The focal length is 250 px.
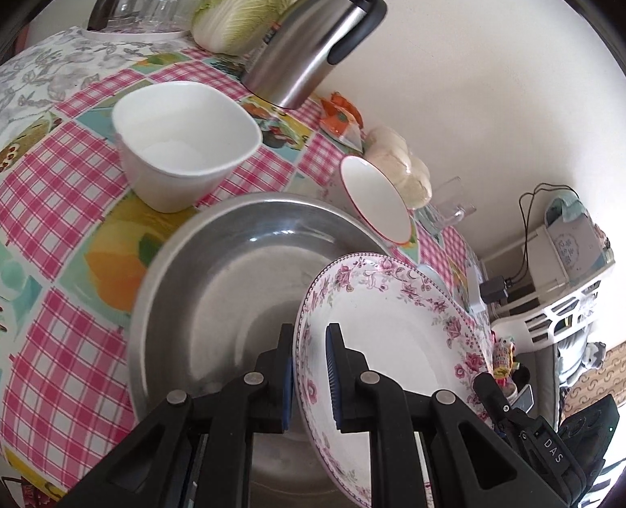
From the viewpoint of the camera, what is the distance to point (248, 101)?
303 millimetres

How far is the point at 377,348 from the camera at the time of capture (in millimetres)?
159

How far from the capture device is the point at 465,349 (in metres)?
0.174

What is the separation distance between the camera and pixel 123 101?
0.112 m

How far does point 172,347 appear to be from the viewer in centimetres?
11.1

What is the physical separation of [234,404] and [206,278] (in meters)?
0.097

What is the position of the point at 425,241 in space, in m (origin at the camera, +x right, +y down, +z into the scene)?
(0.216, -0.025, 0.441)

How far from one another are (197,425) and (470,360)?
0.686ft

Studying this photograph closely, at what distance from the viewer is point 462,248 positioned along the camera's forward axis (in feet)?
1.923

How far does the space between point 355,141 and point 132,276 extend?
38.0 centimetres

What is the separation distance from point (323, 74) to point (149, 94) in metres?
0.290

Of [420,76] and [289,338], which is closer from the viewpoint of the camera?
[289,338]

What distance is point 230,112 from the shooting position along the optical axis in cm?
18.3

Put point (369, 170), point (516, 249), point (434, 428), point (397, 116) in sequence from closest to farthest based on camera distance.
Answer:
point (434, 428)
point (369, 170)
point (397, 116)
point (516, 249)

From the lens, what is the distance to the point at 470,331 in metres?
0.177

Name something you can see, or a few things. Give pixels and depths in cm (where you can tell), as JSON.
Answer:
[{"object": "steel pan", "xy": [228, 272], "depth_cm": 15.7}, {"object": "floral plate", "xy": [390, 333], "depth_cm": 17.1}, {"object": "checked tablecloth", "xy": [57, 183]}]

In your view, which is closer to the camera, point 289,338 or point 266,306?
point 289,338

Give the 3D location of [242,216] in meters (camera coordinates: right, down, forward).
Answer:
(-0.044, -0.024, 0.152)
